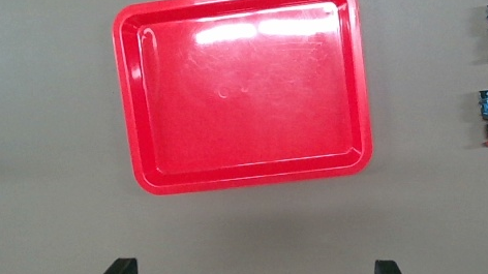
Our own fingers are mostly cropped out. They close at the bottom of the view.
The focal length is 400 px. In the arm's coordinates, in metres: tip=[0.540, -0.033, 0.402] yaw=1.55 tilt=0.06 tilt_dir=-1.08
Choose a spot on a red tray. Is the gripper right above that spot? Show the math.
Red tray: pixel (243, 82)
Where the gripper would land: (290, 126)
Gap right in the image ≈ -0.066 m
Gap up in the image ≈ 0.065 m
Image right, in the arm's axes = (cos(yaw), sin(yaw)) = (cos(1.55), sin(1.55)) = (0.021, 1.000)
Image up, in the arm's axes = (-sin(yaw), cos(yaw)) = (-1.000, 0.021)
Move = gap right × image right + gap up × image up = -0.066 × (0.021, 1.000) + 0.065 × (-1.000, 0.021) = (-0.066, -0.065) m
Goal = tip + move = (0.540, -0.033) + (-0.066, -0.065) = (0.474, -0.098) m
Distance to move = √((-0.066)² + (-0.065)²) = 0.093 m
Lined up (within 0.02 m)? 0.093 ≥ 0.02, so no
